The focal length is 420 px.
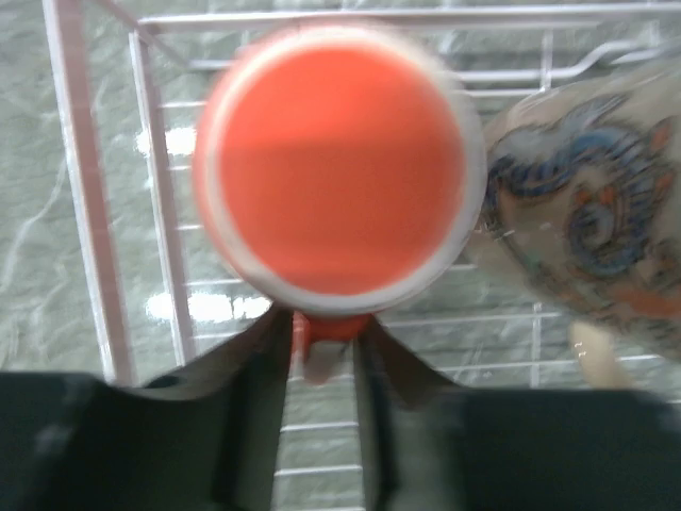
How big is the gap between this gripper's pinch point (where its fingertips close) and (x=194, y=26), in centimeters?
12.2

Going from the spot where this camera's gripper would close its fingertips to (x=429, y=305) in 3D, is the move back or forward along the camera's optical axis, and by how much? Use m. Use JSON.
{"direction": "forward", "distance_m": 0.097}

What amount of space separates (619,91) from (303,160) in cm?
8.2

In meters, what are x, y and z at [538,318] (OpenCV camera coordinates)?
(0.121, 0.037, 0.251)

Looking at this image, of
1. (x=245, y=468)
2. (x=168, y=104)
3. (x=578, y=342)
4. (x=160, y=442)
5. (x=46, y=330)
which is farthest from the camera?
(x=46, y=330)

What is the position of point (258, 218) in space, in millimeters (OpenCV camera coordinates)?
(-17, -8, 88)

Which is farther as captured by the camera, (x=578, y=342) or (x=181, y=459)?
(x=578, y=342)

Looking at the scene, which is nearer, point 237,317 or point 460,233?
point 460,233

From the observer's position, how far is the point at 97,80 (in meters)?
0.213

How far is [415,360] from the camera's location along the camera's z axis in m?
0.091

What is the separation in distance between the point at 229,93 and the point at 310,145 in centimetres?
2.0

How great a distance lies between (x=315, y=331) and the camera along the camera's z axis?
120 mm

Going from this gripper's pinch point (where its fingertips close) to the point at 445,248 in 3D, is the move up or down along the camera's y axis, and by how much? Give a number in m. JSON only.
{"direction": "up", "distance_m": 0.020}

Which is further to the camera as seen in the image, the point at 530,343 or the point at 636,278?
the point at 530,343

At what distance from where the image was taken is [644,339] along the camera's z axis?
9.9cm

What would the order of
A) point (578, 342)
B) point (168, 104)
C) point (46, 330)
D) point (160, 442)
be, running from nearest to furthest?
1. point (160, 442)
2. point (578, 342)
3. point (168, 104)
4. point (46, 330)

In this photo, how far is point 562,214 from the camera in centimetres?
10.9

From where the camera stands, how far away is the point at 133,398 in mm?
41

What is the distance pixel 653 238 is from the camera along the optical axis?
81 mm

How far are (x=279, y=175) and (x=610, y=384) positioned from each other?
0.173 meters

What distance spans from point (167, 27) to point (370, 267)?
137 millimetres

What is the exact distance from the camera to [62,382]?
3.4cm

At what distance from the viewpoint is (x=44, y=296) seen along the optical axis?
0.774 feet

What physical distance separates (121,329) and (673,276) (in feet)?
0.489

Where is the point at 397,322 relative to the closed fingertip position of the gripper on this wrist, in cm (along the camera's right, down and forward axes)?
(4.1, 2.0, 9.9)

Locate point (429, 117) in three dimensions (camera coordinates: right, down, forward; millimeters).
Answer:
(19, -29, 86)

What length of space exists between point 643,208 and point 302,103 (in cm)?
7.2
